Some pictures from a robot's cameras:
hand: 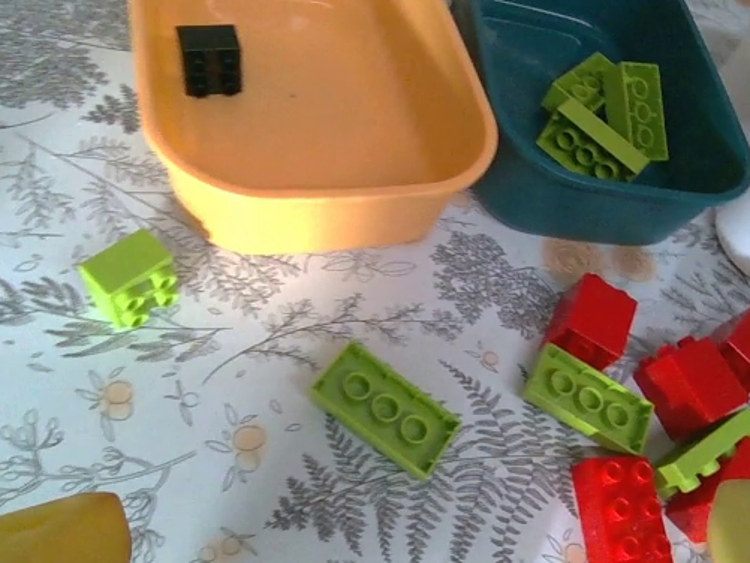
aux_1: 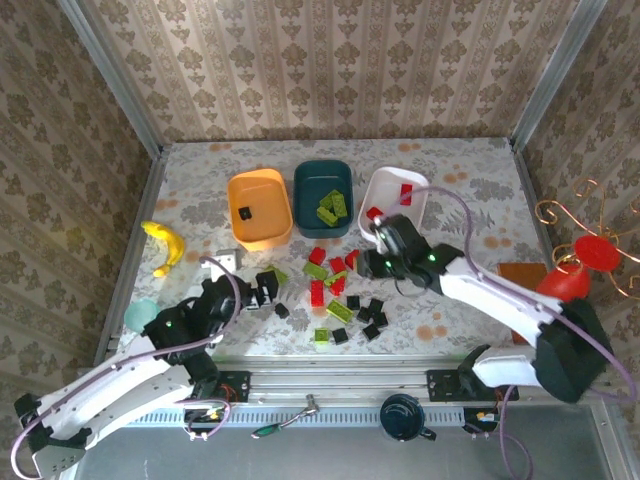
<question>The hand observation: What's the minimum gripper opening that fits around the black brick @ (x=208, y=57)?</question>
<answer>3.0 cm.</answer>
